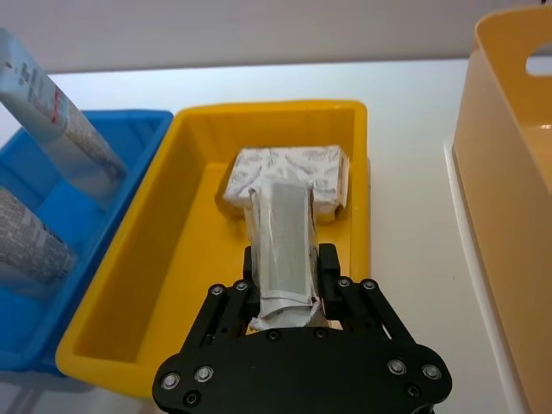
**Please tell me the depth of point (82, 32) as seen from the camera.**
0.488 meters

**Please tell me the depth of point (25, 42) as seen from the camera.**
0.520 meters

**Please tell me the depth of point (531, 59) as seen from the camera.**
0.392 meters

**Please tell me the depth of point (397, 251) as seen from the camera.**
0.280 meters

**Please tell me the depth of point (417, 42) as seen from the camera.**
0.416 meters

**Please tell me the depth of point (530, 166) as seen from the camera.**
0.172 meters

